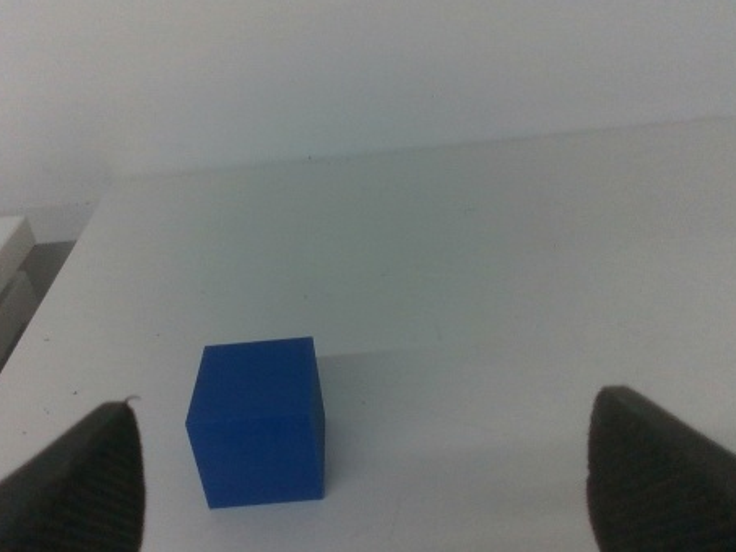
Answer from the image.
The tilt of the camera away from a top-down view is 57°.
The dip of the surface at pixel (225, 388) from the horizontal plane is 0°.
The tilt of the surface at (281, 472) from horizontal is 88°.
